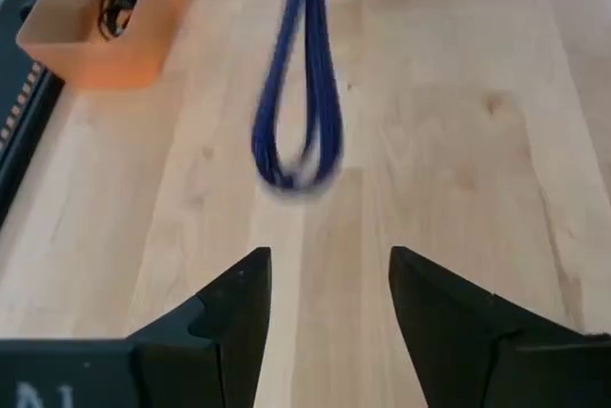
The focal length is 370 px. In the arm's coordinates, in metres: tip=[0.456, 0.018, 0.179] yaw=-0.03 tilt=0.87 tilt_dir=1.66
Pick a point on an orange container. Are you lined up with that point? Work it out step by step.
Orange container: pixel (95, 63)
Spot straight below the gripper: (345, 353)
Offset right in the picture ≈ -0.235 m
Offset up in the picture ≈ 0.274 m
Picture right, in the arm's axes = (cos(yaw), sin(yaw)) = (cos(-0.03), sin(-0.03)) = (1.000, -0.030)
Picture up, in the arm's axes = (-sin(yaw), cos(yaw)) = (0.030, 1.000)
Move = offset right · picture right + offset up · picture up = -0.235 · (1.000, -0.030) + 0.274 · (0.030, 1.000) = (-0.227, 0.281) m
Goal = tip + move = (0.456, 0.018) + (-0.227, 0.281) = (0.229, 0.299) m
Distance to move = √((-0.227)² + 0.281²) = 0.361 m
Lined up (within 0.02 m)? 0.361 ≥ 0.02, so no
